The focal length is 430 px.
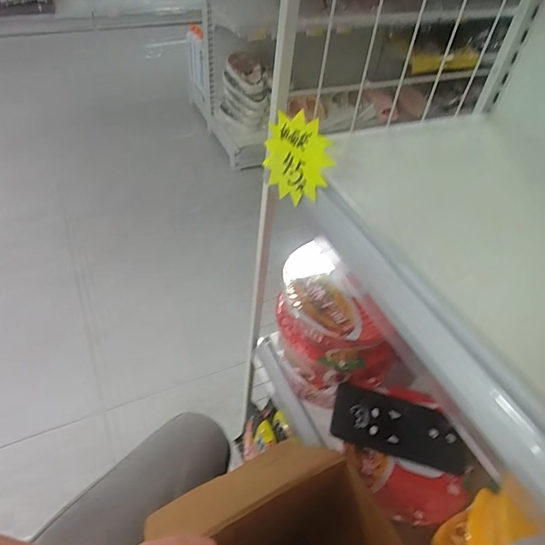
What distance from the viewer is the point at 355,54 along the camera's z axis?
1.461 ft

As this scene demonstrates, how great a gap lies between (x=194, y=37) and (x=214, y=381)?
176.4 cm

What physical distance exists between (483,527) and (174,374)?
103.5cm

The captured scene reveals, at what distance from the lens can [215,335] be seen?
4.454ft

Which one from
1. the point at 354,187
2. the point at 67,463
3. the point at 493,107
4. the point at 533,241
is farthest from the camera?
the point at 67,463

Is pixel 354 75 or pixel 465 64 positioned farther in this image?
pixel 465 64

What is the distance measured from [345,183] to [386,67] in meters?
0.17

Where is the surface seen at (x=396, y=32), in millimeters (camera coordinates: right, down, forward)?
(129, -249, 449)

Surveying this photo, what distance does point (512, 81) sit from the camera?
0.56 metres

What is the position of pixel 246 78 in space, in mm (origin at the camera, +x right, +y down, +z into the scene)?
(-102, -775, 1740)

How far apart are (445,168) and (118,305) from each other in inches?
48.98

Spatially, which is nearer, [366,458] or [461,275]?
[461,275]

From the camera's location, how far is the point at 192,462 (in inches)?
21.82

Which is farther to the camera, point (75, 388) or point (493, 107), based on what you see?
point (75, 388)

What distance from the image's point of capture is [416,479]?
513 millimetres

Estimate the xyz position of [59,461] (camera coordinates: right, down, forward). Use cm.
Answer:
(-53.1, 47.2, 108.5)

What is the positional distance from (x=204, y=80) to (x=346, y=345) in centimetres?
190.8

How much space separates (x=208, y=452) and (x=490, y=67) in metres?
0.61

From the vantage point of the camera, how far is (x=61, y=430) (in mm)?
1115

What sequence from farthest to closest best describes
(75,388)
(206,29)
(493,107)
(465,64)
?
(206,29)
(75,388)
(493,107)
(465,64)

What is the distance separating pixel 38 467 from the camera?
3.509 ft

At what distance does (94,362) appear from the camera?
1334 millimetres

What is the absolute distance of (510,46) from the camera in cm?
52.8
